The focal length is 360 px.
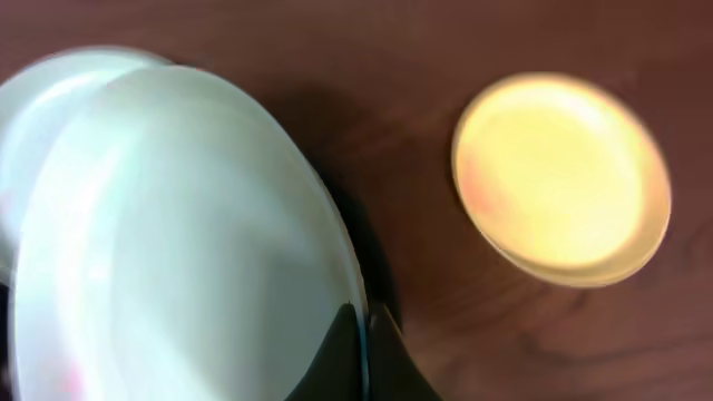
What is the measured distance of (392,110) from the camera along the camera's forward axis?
32.3 cm

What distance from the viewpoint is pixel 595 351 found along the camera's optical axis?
0.881 ft

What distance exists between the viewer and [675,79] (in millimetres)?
349

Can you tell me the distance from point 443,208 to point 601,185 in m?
0.139

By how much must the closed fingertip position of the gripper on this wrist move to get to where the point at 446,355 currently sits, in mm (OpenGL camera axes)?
(68, -80, -168)

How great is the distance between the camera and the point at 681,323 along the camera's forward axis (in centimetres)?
27.9

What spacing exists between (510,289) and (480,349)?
0.052 meters

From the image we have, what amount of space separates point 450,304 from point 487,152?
0.133 m

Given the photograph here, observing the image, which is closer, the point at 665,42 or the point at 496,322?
the point at 496,322

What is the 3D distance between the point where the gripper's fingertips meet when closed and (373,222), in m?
0.197

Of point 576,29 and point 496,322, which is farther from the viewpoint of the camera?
point 576,29

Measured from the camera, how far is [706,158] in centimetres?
32.3

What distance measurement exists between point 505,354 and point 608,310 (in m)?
0.093

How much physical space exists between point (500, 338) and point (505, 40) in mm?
276

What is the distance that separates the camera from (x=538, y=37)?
14.05 inches

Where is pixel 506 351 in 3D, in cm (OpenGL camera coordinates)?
(11.3, -11.3, -26.5)

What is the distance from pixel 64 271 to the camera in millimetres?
150

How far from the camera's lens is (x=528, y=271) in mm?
280

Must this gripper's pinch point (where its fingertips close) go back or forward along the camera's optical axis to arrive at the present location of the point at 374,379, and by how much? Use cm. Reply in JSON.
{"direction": "back", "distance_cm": 3.6}

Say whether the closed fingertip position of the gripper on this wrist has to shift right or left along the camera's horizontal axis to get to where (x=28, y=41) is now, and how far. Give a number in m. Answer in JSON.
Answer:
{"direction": "left", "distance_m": 0.296}

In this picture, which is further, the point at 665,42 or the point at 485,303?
the point at 665,42

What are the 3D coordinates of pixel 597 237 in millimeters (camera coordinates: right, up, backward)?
(200, -32, -292)

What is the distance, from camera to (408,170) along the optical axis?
305mm

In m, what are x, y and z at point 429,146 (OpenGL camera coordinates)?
(0.066, 0.046, -0.313)

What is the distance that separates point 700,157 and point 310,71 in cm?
36.1
